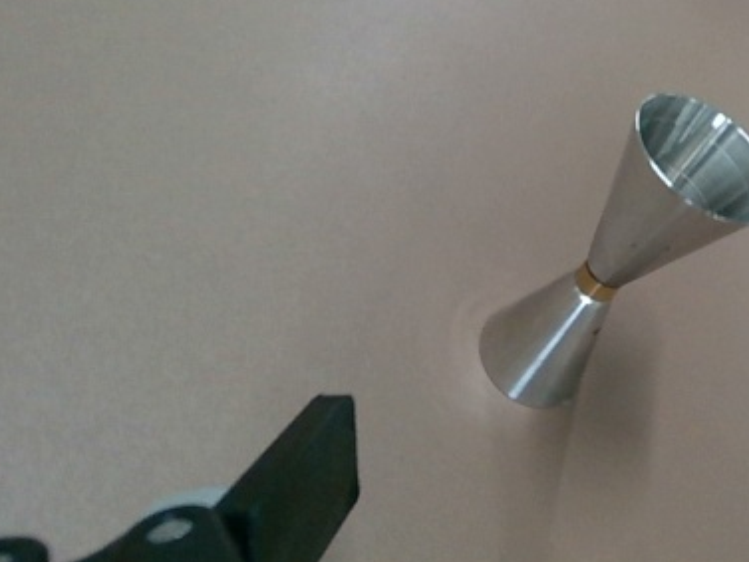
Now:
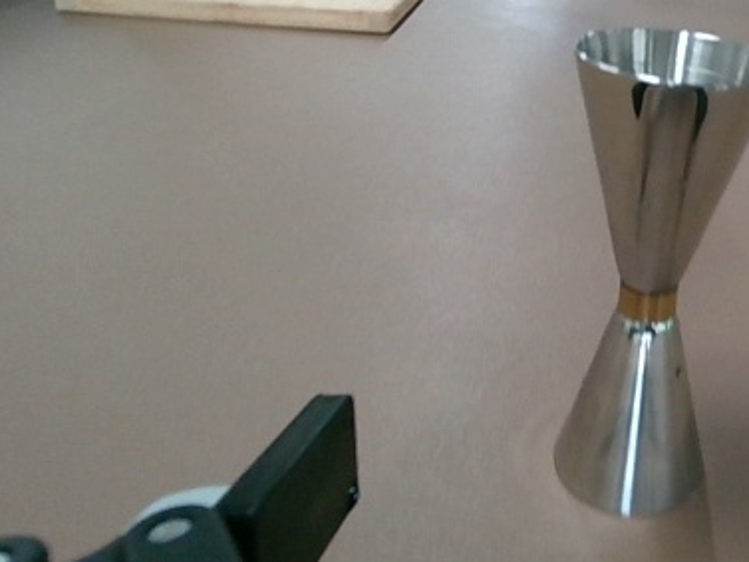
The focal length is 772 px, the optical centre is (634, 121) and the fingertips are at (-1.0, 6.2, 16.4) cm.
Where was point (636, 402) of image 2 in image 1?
[555, 338]
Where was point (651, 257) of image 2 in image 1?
[616, 268]
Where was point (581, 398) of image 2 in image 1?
[516, 307]
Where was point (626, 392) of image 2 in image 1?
[551, 328]
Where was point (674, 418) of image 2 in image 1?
[576, 356]
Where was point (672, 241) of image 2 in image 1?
[635, 268]
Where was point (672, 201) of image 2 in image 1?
[649, 254]
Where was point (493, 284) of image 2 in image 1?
[472, 153]
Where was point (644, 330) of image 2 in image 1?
[585, 301]
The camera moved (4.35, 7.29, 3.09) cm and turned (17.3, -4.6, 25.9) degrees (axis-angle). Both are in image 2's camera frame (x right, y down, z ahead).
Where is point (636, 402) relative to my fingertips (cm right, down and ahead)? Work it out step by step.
Same point in image 1: (555, 338)
Lens distortion: small
Without the rotation = (555, 338) rotated by (-17.3, 4.6, -25.9) degrees = (784, 615)
Parallax in y = 615 - 402 = 213 px
Pixels from centre = 615 - 121 = 494 px
Depth = (focal length · move down - pixels from centre · move ahead) / parallax = (772 · 7.29 - 494 · 3.09) / 213 = (5627.88 - 1526.46) / 213 = 4101.42 / 213 = 19.3 cm
Right of the camera = (x - centre x) · depth / focal length = (636 - 634) · 19.3 / 772 = 0.1 cm
Down from the camera = (y - centre y) · depth / focal length = (402 - 121) · 19.3 / 772 = 7.0 cm
From the fingertips = (right, down, depth) - fingertips = (0.1, 7.0, 19.3) - (-1.0, 6.2, 16.4) = (1.1, 0.8, 2.9) cm
Between the fingers? no
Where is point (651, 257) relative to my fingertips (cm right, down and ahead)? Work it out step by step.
Same point in image 1: (616, 268)
Lens distortion: small
Without the rotation = (616, 268) rotated by (-17.3, 4.6, -25.9) degrees = (808, 503)
Parallax in y = 503 - 257 = 246 px
Pixels from centre = 503 - 121 = 382 px
Depth = (focal length · move down - pixels from centre · move ahead) / parallax = (772 · 7.29 - 382 · 3.09) / 246 = (5627.88 - 1180.38) / 246 = 4447.5 / 246 = 18.1 cm
Right of the camera = (x - centre x) · depth / focal length = (651 - 634) · 18.1 / 772 = 0.4 cm
Down from the camera = (y - centre y) · depth / focal length = (257 - 121) · 18.1 / 772 = 3.2 cm
From the fingertips = (right, down, depth) - fingertips = (0.4, 3.2, 18.1) - (-1.0, 6.2, 16.4) = (1.4, -3.0, 1.7) cm
Between the fingers? no
